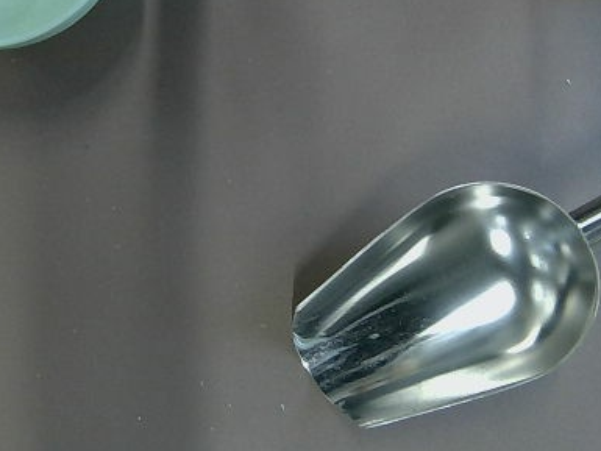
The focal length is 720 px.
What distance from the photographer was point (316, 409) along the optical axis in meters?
0.380

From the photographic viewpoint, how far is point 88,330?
1.230 ft

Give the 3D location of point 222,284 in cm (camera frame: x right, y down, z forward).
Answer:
(-4.1, 3.1, 37.7)

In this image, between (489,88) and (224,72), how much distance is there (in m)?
0.138

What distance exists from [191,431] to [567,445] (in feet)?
0.635

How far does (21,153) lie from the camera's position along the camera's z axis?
37.1cm

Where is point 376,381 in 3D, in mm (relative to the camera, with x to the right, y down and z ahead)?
(38, 78, 369)

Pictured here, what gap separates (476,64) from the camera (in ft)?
1.236

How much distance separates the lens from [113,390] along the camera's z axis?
1.234 feet

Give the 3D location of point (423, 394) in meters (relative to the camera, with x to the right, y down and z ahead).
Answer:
(0.061, 0.083, 0.366)

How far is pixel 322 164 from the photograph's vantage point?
0.376m

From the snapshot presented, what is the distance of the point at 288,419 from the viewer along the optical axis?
379mm

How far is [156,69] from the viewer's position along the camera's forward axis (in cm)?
37.2

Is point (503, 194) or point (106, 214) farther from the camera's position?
point (106, 214)

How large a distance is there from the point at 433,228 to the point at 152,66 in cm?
16.6

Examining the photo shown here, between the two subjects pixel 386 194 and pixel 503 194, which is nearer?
pixel 503 194

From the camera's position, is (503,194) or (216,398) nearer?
(503,194)

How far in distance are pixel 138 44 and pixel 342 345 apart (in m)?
0.189

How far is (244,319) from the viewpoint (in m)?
0.377

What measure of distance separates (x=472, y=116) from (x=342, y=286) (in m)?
0.112

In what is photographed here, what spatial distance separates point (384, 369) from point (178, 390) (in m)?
0.107
